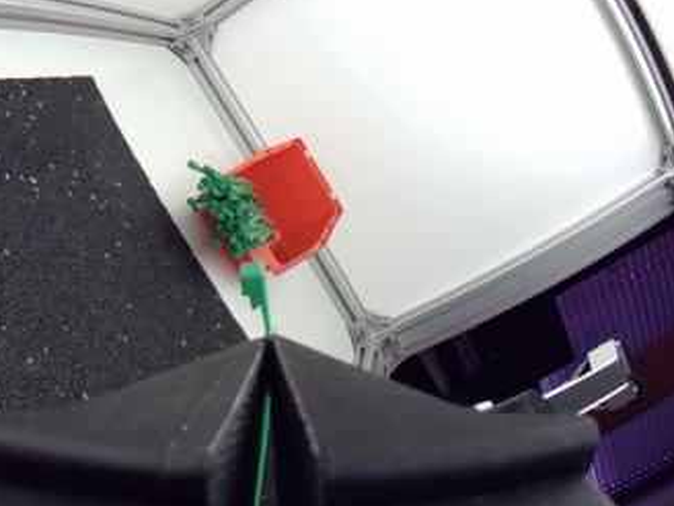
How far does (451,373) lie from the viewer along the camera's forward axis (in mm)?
1708

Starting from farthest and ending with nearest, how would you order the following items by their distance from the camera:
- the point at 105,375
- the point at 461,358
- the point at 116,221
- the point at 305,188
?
the point at 461,358
the point at 305,188
the point at 116,221
the point at 105,375

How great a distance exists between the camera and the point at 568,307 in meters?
2.591

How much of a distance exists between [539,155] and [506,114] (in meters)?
0.100

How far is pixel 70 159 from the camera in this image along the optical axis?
390mm

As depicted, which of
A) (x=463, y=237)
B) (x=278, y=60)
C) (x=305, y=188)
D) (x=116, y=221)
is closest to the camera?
(x=116, y=221)

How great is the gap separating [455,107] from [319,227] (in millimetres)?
343

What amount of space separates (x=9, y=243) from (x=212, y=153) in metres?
0.464

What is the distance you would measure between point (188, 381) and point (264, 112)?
83.4 centimetres

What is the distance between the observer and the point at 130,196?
0.456 meters

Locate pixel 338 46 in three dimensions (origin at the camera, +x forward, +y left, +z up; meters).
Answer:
(0.785, -0.010, 0.371)

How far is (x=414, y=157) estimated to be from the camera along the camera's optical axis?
32.88 inches

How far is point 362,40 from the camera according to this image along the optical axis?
776 mm

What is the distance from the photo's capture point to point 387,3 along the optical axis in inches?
29.46

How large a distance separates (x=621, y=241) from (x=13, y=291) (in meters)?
0.951

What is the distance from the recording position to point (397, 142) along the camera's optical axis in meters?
0.831

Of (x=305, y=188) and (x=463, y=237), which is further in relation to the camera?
(x=463, y=237)

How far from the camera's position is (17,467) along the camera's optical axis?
1.32 inches

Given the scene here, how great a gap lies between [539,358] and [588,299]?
831 millimetres

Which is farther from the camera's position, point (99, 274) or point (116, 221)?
point (116, 221)

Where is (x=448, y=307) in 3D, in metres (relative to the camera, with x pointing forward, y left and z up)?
(0.883, -0.218, -0.106)

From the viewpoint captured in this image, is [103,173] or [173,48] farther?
[173,48]

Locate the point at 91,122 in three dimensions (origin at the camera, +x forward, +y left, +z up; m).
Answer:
(0.439, 0.263, 0.141)
